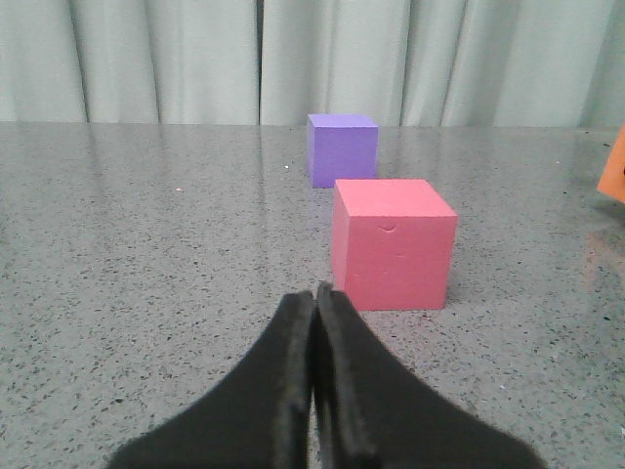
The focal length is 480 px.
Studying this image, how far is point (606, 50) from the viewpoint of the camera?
2.371 feet

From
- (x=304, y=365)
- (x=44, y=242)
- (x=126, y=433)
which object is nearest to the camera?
(x=304, y=365)

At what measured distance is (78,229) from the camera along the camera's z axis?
36.5 centimetres

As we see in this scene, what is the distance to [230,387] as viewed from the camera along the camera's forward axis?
7.5 cm

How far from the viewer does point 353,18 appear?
65.8 centimetres

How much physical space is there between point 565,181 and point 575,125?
317 mm

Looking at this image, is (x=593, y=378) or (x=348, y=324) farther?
(x=593, y=378)

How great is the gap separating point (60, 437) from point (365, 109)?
60.1 cm

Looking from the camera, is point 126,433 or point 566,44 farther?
point 566,44

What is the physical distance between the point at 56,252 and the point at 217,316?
140mm

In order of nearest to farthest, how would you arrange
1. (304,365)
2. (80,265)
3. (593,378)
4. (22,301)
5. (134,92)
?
1. (304,365)
2. (593,378)
3. (22,301)
4. (80,265)
5. (134,92)

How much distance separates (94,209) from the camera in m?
0.399

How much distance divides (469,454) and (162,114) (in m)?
0.702

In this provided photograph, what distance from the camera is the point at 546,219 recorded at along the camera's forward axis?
0.410 metres

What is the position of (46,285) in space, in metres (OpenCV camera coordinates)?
(-0.161, 0.044, 0.291)

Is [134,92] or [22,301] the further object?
[134,92]

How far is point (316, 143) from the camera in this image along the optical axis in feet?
1.456

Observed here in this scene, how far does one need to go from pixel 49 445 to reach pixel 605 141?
2.399 feet

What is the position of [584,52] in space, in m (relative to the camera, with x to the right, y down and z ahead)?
(0.404, -0.239, 0.720)

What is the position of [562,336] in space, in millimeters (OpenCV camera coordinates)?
(135, 67, 261)

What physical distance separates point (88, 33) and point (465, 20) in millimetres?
514

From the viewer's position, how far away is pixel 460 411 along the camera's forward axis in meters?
0.069

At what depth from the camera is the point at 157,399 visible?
21.1 cm
